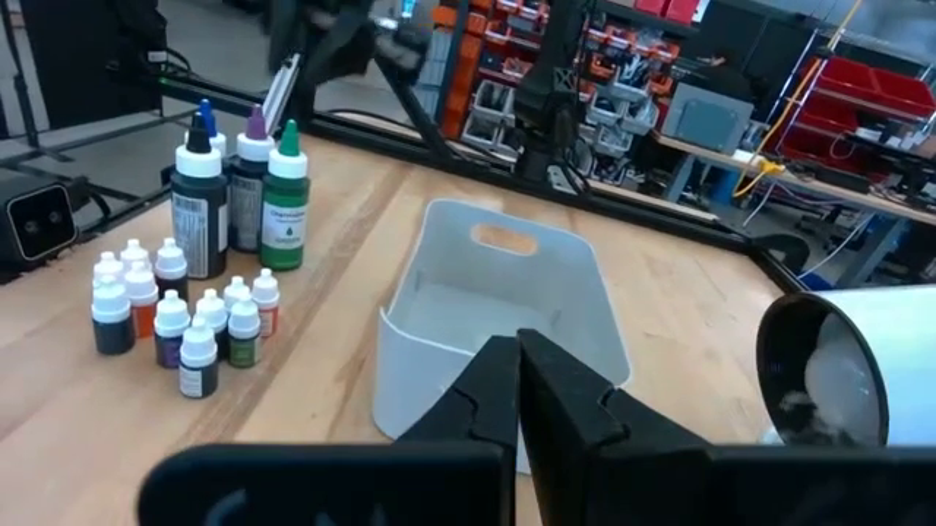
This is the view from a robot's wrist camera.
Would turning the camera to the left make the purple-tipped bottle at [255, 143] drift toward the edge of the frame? no
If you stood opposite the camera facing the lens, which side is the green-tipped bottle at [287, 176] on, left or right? right
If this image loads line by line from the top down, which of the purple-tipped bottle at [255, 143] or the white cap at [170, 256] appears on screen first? the purple-tipped bottle
